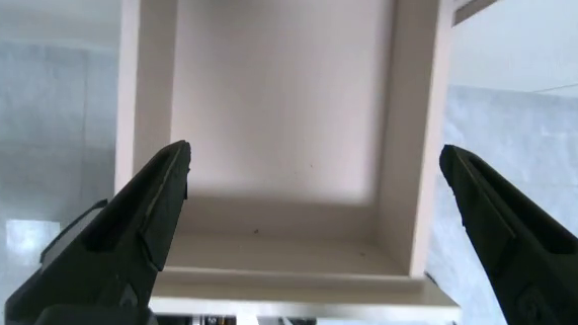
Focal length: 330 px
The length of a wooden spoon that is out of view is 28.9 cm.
> How far away from the viewer does the bare drawer at (273, 132) sit?
About 20.0 in from the camera.
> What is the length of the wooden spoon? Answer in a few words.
28.9 cm
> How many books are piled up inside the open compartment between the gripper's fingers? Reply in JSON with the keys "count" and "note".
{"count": 0, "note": "There are no books piled up inside; the compartment is essentially empty."}
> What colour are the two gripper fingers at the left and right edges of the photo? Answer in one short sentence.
The gripper fingers are black.
> Find the distance between the point at (58, 97) and the camera.
It's about 32.8 in away.
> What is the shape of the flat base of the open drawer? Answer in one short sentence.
The base of the drawer is rectangular.
> From the camera, how far is the point at (504, 93)?
Roughly 35.1 in from the viewpoint.
> Report the depth value at the point at (391, 164).
Looks like 18.9 in.
